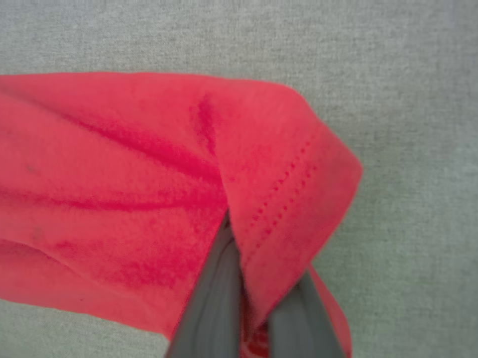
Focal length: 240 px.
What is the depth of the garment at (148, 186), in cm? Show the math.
Actual size ≈ 13.7 cm
Edges: (148, 73), (148, 330)
Size in pixels = 330 − 73 = 257 px
Depth = focal length × actual size / size in pixels = 240 × 13.7 / 257 = 12.8 cm
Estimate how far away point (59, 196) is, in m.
0.134
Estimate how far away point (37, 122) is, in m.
0.133
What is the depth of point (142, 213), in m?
0.126
